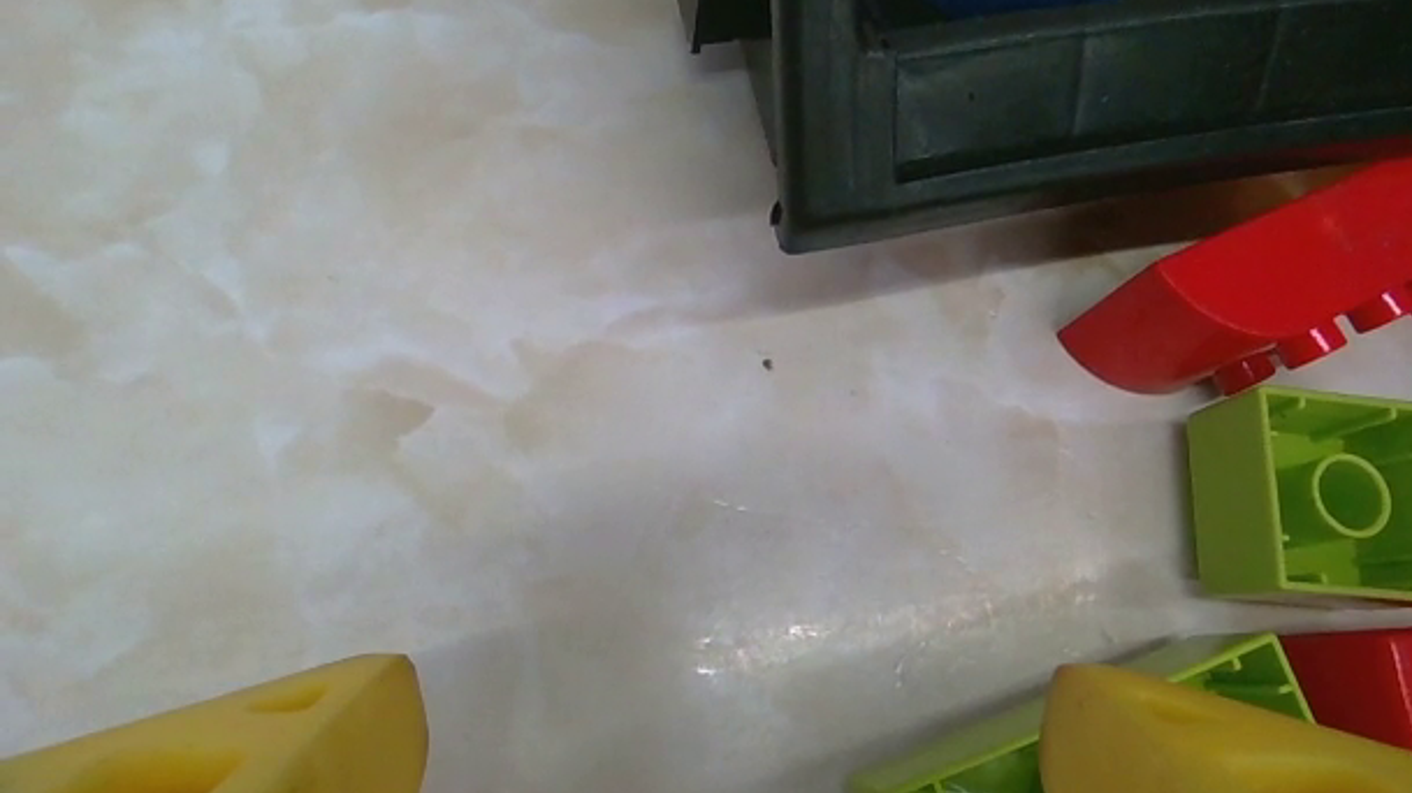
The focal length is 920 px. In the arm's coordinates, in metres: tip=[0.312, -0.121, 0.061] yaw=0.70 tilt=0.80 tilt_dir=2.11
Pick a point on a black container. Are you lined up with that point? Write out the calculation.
Black container: pixel (1301, 28)
Going straight down, the gripper lands at: (679, 701)
Gap right in the picture ≈ 0.082 m
Gap up in the picture ≈ 0.093 m
Picture right, in the arm's axes = (cos(yaw), sin(yaw)) = (cos(0.70), sin(0.70)) = (0.765, 0.644)
Picture up, in the arm's axes = (-sin(yaw), cos(yaw)) = (-0.644, 0.765)
Move = gap right × picture right + gap up × picture up = 0.082 × (0.765, 0.644) + 0.093 × (-0.644, 0.765) = (0.003, 0.124) m
Target = tip + move = (0.312, -0.121) + (0.003, 0.124) = (0.315, 0.003) m
Distance to move = √(0.003² + 0.124²) = 0.124 m
Lined up (within 0.02 m)? 0.124 ≥ 0.02, so no
